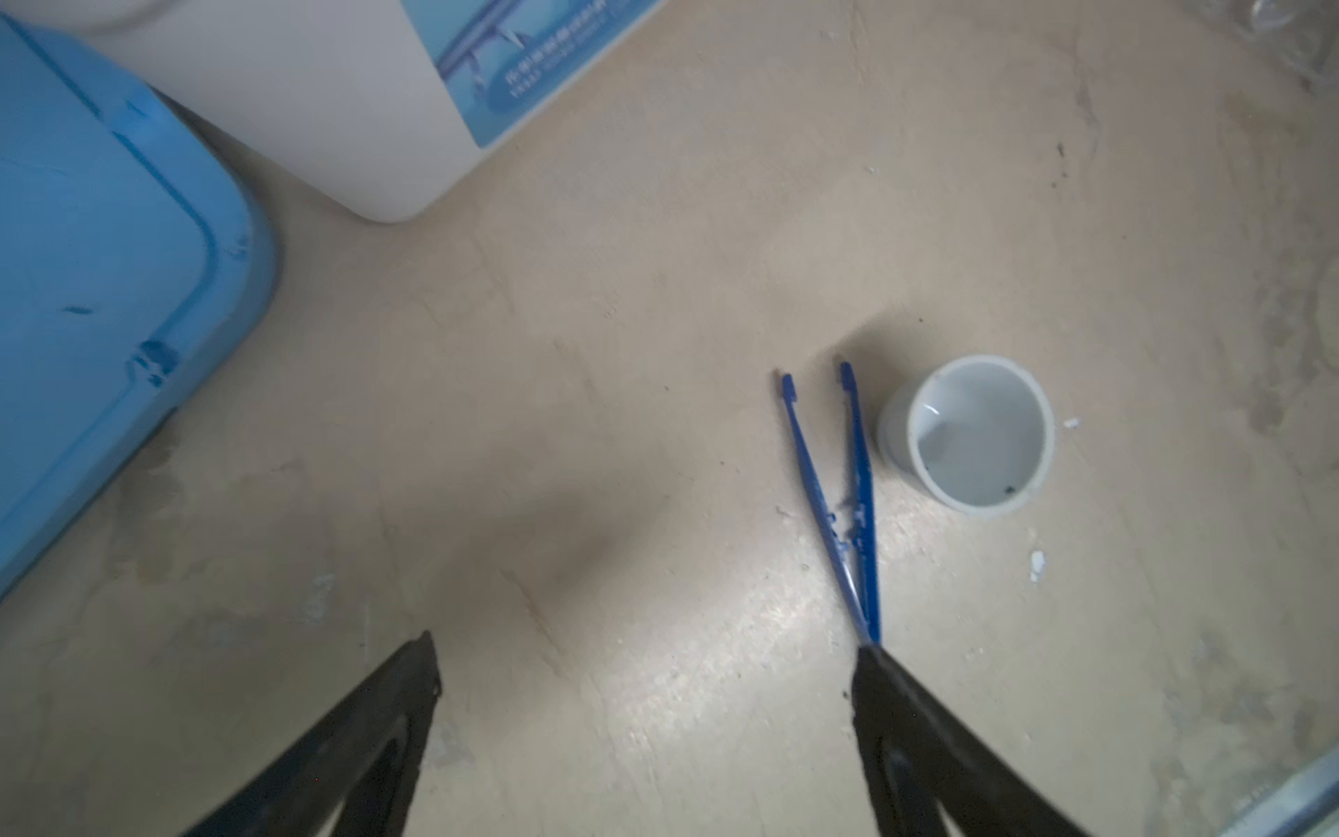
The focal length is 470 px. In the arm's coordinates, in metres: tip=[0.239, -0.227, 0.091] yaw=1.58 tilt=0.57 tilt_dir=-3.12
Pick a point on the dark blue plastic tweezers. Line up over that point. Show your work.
Dark blue plastic tweezers: at (862, 597)
Spot straight below the gripper: (640, 576)
Offset right in the image: about 0.082 m
Offset up in the image: about -0.007 m
Image right, in the arm's axes = (cos(yaw), sin(yaw)) = (cos(1.58), sin(1.58)) = (-0.009, 1.000)
Image up, in the arm's axes = (-sin(yaw), cos(yaw)) = (-1.000, -0.009)
Move = offset right * image right + offset up * image up = 0.082 * (-0.009, 1.000) + (-0.007) * (-1.000, -0.009) = (0.006, 0.082) m
New position = tip + move = (0.239, -0.227) + (0.006, 0.082) = (0.245, -0.145) m
Length of the move = sqrt(0.006^2 + 0.082^2) = 0.082 m
Lined up to begin with (within 0.02 m)? 0.082 >= 0.02, so no
